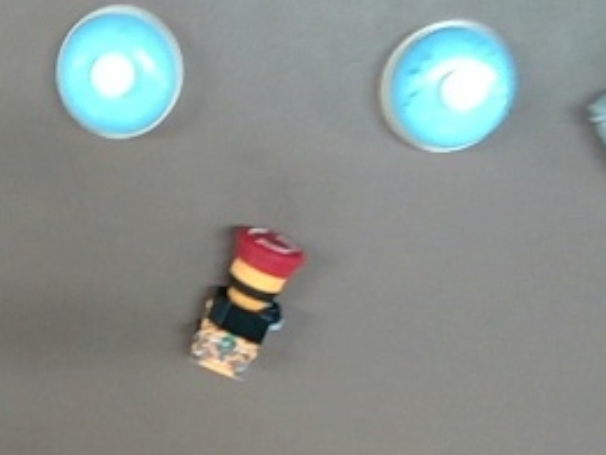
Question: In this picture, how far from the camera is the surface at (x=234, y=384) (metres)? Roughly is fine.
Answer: 0.51m

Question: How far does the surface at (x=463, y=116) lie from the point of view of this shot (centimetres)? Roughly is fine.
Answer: 45cm

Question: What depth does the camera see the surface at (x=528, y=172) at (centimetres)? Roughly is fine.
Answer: 50cm

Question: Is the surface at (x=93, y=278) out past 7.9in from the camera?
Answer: yes

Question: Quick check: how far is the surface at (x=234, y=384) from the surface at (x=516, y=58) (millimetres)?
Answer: 227mm

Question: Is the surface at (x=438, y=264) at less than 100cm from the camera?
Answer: yes

